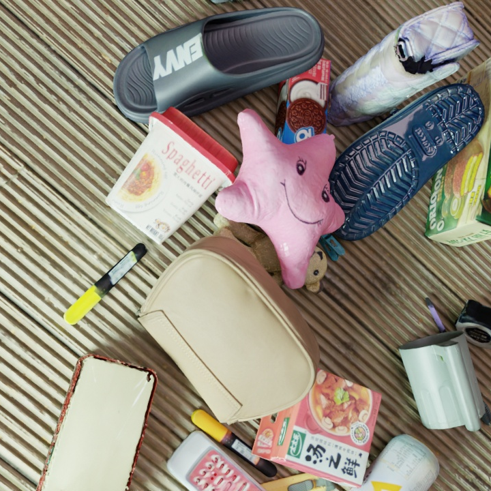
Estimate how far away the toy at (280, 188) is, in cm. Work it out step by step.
Opposite edges: (244, 109), (297, 288)
True size ~ 20.7 cm
Size in pixels = sqrt((297 - 244)**2 + (288 - 109)**2) = 187 px
Focal length ~ 630 px
Distance from the camera = focal length * true size / size in pixels = 630 * 20.7 / 187 = 69.7 cm
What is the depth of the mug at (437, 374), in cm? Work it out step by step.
Opposite edges: (442, 333), (471, 431)
True size ~ 12.5 cm
Size in pixels = sqrt((471 - 442)**2 + (431 - 333)**2) = 102 px
Distance from the camera = focal length * true size / size in pixels = 630 * 12.5 / 102 = 77.2 cm
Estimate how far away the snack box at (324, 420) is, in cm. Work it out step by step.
Opposite edges: (260, 418), (368, 454)
True size ~ 13.4 cm
Size in pixels = sqrt((368 - 260)**2 + (454 - 418)**2) = 114 px
Distance from the camera = focal length * true size / size in pixels = 630 * 13.4 / 114 = 74.1 cm
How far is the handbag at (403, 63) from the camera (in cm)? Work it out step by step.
Opposite edges: (327, 113), (472, 29)
True size ~ 20.8 cm
Size in pixels = sqrt((472 - 327)**2 + (113 - 29)**2) = 168 px
Distance from the camera = focal length * true size / size in pixels = 630 * 20.8 / 168 = 78.0 cm
